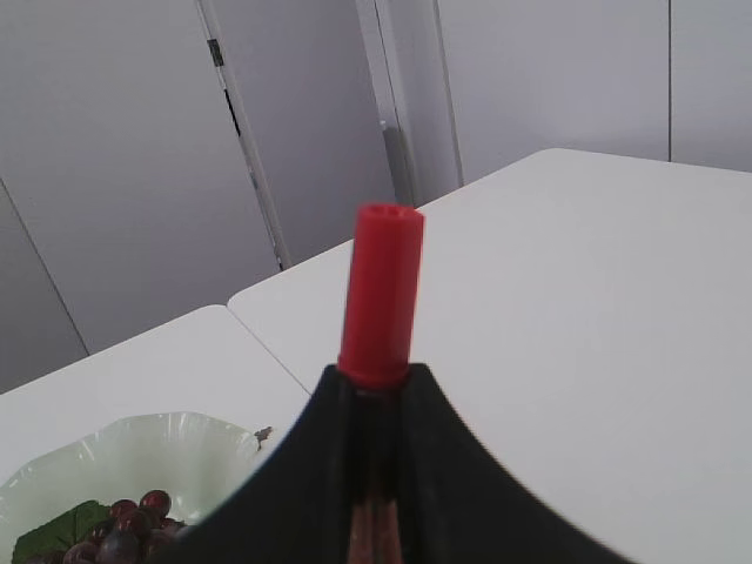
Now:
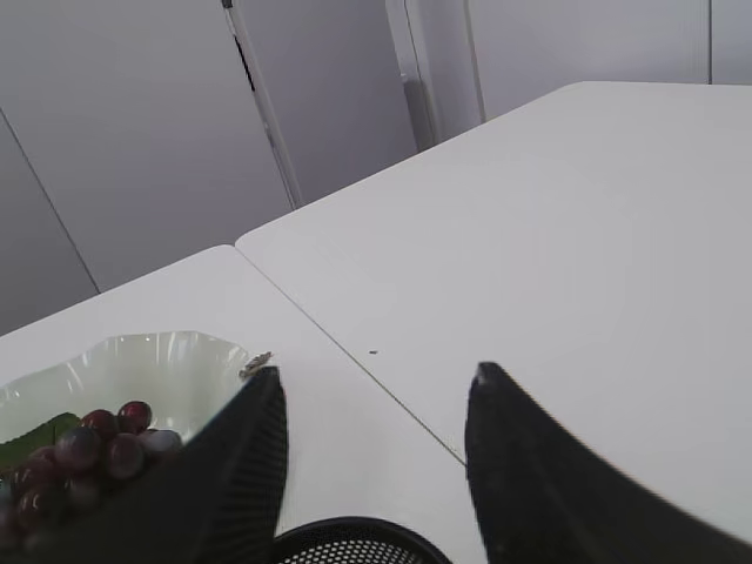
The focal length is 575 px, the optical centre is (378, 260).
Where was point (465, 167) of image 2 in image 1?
[447, 232]
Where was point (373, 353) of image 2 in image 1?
hidden
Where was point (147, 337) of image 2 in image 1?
[159, 417]
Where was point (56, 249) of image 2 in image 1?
[38, 291]
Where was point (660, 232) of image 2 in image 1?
[626, 317]
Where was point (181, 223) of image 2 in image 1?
[164, 266]
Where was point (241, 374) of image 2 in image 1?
[252, 456]
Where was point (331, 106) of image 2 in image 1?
[314, 153]
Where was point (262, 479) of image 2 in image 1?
on the gripper
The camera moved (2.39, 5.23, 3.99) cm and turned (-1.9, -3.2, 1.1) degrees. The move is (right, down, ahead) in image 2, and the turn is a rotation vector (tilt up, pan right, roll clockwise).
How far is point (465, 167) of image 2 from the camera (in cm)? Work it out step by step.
Match in image 1: (447, 232)
Lens distortion: small
Without the rotation = (447, 232) rotated by (1.9, 3.2, -1.1) degrees = (479, 211)
Shift in y = 211 - 167 = 44 px
Pixels from centre = 211 - 260 = -49 px
Depth = (focal length · move down - pixels from centre · move ahead) / shift = (575 · 5.23 - (-49) · 3.99) / 44 = (3007.25 - (-195.51)) / 44 = 3202.76 / 44 = 72.8 cm
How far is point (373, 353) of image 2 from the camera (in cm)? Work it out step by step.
Match in image 1: hidden, so can't triangulate
Estimated depth ≈ 42.5 cm
